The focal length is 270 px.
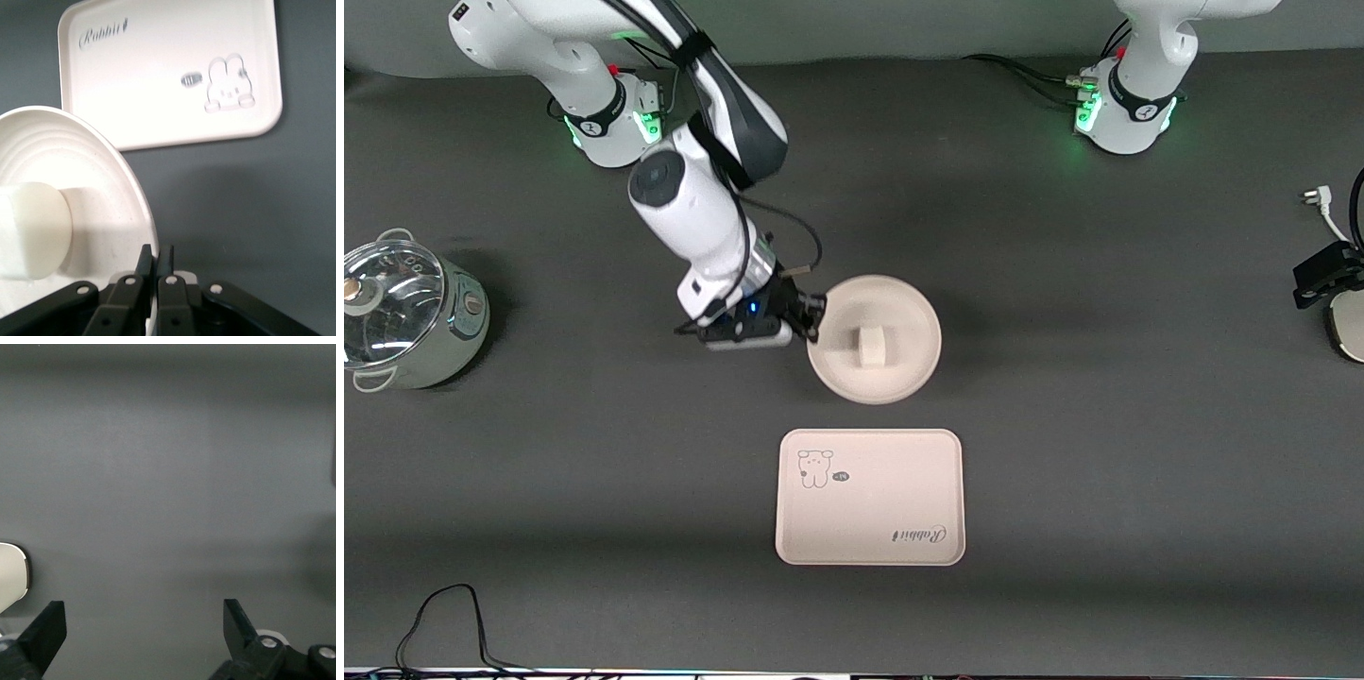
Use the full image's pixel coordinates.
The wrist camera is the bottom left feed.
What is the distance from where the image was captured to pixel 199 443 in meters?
0.570

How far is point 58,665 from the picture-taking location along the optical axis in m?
0.636

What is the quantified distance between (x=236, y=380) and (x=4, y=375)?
482 millimetres

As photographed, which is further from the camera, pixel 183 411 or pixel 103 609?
pixel 103 609

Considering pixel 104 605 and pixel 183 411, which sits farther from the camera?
pixel 104 605

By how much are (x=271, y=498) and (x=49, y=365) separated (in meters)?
0.541

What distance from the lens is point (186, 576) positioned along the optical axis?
60.4 centimetres

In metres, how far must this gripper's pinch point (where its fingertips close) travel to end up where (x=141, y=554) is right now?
0.441

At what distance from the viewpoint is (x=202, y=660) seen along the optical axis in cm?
62.7

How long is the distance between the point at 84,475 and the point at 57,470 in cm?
6.1

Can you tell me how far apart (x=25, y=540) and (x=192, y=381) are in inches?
19.68

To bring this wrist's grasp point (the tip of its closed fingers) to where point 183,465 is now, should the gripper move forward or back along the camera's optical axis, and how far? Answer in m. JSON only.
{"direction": "forward", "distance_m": 0.413}

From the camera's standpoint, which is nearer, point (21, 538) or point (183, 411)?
point (183, 411)

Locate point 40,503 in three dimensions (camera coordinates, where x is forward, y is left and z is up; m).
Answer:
(0.591, 0.282, 0.018)

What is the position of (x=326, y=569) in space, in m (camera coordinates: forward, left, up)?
(0.596, -0.347, -0.127)

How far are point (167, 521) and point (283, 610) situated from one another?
32.8 centimetres

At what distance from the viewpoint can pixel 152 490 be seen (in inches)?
22.96

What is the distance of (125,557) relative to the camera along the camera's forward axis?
602mm

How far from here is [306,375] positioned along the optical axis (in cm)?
55.0

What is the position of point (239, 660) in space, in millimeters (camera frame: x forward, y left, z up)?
(91, -24, -50)

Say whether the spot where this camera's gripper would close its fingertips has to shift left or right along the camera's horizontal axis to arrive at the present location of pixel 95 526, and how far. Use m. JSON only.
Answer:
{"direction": "left", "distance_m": 0.148}

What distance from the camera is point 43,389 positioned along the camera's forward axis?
22.13 inches

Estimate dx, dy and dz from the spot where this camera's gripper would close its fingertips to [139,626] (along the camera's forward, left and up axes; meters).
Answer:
(0.457, 0.054, -0.200)

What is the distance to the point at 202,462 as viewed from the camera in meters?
0.574

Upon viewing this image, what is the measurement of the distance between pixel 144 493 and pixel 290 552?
13.42 inches
